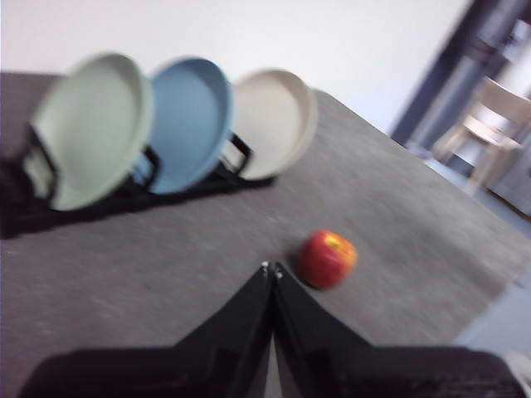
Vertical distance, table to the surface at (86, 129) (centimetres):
7
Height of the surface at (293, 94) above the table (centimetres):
15
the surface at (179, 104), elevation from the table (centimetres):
11
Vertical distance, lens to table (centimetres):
35
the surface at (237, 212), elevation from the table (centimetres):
0
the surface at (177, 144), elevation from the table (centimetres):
7
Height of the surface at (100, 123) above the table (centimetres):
9
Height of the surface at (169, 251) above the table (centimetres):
0
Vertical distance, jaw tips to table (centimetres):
26
